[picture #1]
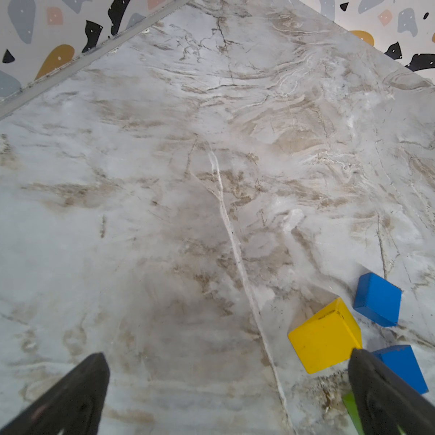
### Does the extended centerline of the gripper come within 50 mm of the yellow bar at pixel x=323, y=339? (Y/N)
N

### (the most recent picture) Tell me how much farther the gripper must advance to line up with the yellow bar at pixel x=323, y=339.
I'd say 60 mm.

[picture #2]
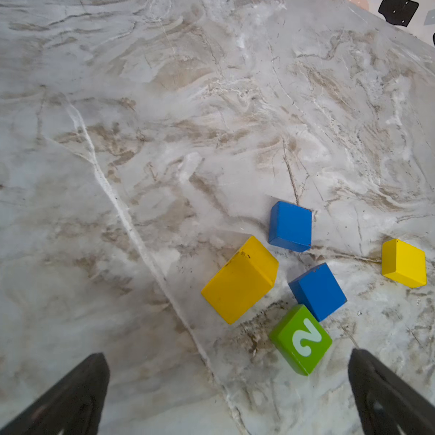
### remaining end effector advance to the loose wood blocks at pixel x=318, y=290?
77 mm more.

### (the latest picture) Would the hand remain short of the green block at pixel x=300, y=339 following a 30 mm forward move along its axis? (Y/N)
Y

